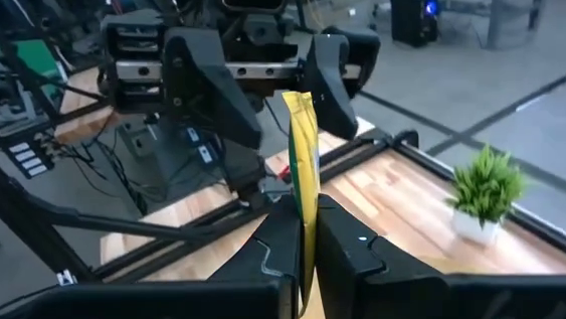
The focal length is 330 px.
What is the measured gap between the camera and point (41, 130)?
1455mm

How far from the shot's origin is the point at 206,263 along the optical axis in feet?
2.153

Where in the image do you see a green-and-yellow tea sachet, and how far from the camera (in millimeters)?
(302,143), 92 millimeters

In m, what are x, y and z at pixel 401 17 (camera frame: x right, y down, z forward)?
(1.234, -1.474, 3.379)

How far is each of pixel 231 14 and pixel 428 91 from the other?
276.8 cm

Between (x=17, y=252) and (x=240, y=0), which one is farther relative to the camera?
(x=17, y=252)

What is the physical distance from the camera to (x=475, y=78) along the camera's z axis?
265.8 cm

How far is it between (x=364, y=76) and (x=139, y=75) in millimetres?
162

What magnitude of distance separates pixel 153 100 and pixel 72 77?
2.287 meters

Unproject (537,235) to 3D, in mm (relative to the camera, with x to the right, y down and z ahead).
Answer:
(426, 128, 548)

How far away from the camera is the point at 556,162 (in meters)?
1.778

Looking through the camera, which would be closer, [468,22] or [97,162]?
[97,162]

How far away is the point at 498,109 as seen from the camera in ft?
7.443

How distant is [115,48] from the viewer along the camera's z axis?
180 millimetres

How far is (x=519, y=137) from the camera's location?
1.997 metres

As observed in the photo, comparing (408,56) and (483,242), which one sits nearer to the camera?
(483,242)

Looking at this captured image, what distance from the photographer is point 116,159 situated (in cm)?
164.1

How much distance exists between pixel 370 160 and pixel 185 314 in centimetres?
79.6
